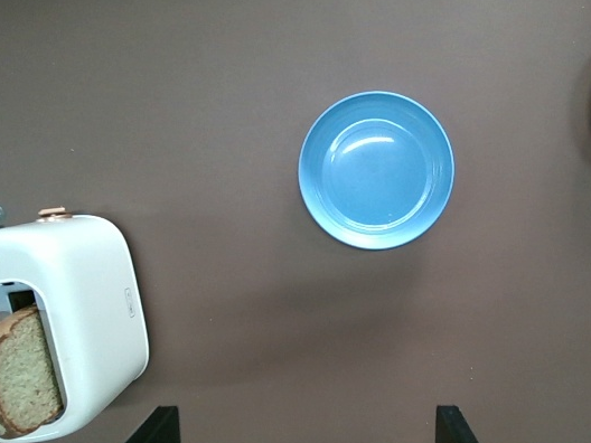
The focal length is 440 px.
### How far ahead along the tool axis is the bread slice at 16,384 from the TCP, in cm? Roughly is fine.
22 centimetres.

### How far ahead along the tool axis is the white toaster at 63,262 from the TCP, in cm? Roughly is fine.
27 centimetres.

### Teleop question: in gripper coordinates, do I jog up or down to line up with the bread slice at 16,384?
Down.

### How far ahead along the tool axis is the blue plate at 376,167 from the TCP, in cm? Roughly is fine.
42 centimetres.

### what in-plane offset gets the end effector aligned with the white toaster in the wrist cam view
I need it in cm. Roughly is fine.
27 centimetres left and 3 centimetres up.

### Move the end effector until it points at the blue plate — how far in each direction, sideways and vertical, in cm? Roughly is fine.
6 centimetres right and 13 centimetres up.

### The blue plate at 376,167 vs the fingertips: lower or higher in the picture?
Higher.

